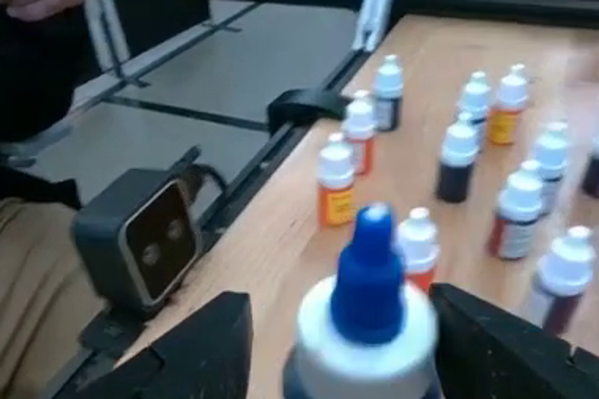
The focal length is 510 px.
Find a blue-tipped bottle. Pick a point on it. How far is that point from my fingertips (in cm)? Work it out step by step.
Where the fingertips would meet: pixel (342, 302), depth ≈ 10.9 cm
Blue-tipped bottle: pixel (361, 391), depth ≈ 9.1 cm
Ahead = object depth - fingertip depth = 9.1 - 10.9 = -1.8 cm
Right of the fingertips ≈ 0.2 cm
Down from the fingertips ≈ 1.3 cm
Distance = √(ahead² + right² + down²) = √((-1.8)² + 0.2² + 1.3²) = 2.2 cm
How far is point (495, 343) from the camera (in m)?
0.078
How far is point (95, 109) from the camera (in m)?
2.319
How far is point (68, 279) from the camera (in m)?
0.568
